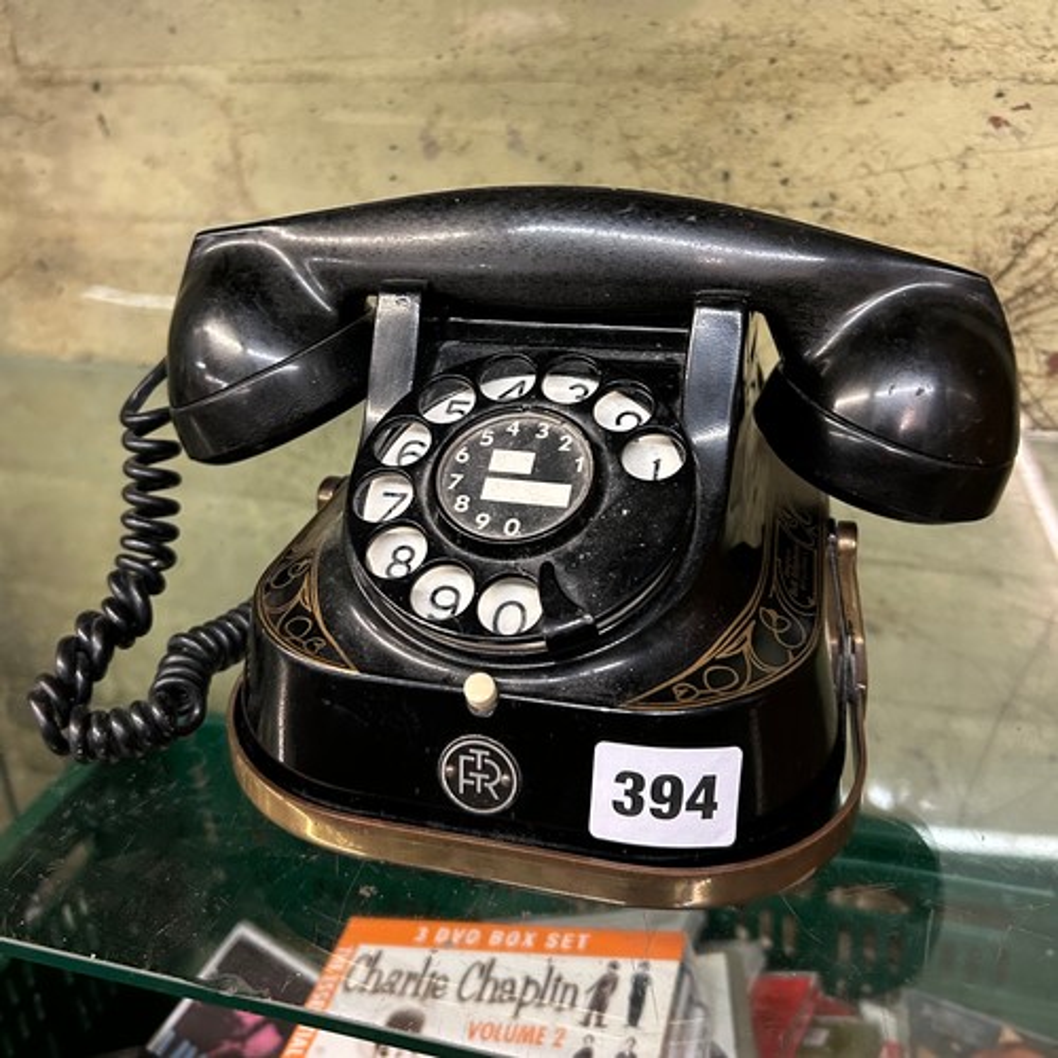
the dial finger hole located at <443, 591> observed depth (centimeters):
53.6
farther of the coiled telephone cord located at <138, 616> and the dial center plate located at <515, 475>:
coiled telephone cord
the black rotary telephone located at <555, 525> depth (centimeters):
53.3
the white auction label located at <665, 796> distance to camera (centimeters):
51.4
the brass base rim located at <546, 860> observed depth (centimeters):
52.8
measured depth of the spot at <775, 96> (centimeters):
72.4
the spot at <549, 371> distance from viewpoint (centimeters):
58.0
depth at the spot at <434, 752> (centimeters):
52.8
